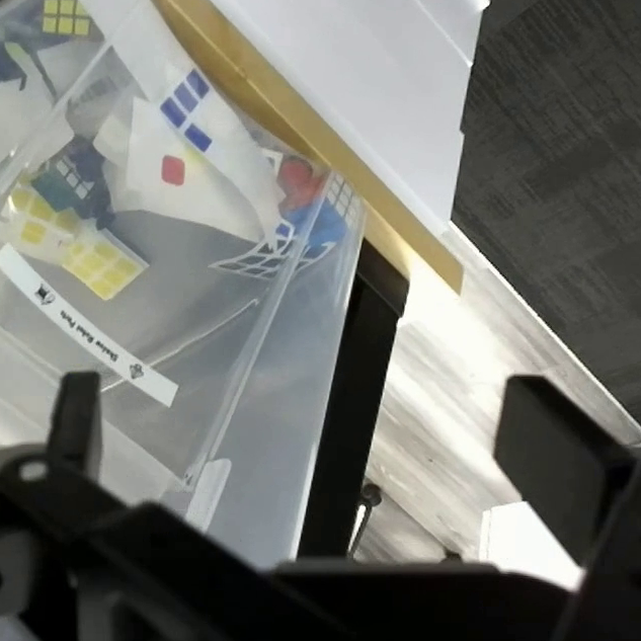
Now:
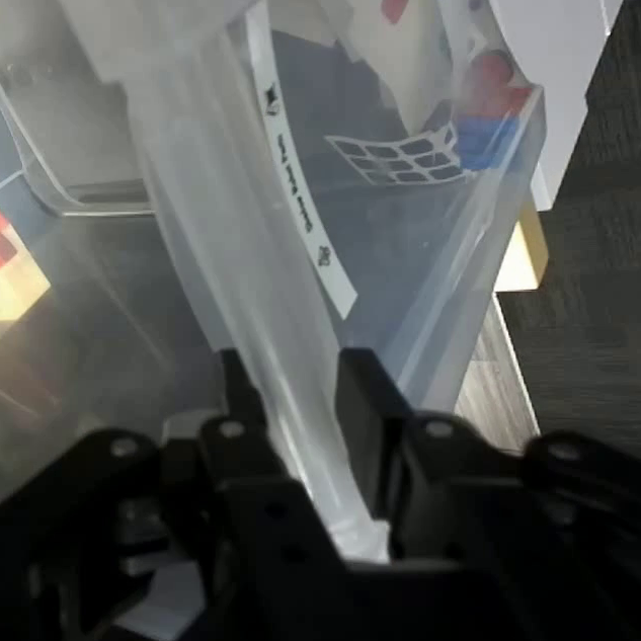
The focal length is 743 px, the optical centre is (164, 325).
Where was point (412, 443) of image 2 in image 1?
on the gripper
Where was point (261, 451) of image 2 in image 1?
on the gripper
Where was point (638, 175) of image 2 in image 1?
[603, 153]
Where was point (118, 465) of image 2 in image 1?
on the gripper
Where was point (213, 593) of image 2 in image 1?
on the gripper
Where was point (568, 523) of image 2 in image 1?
on the gripper
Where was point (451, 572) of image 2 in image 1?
on the gripper
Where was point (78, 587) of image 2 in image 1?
on the gripper
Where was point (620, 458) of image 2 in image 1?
on the gripper
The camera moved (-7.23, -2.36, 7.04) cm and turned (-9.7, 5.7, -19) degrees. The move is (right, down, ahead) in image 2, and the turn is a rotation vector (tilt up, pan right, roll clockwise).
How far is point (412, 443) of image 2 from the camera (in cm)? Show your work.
Same point in image 1: it moves with the camera, so can't triangulate
Depth ≈ 13.0 cm
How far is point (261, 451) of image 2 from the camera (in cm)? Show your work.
Same point in image 1: it moves with the camera, so can't triangulate
Depth ≈ 12.2 cm
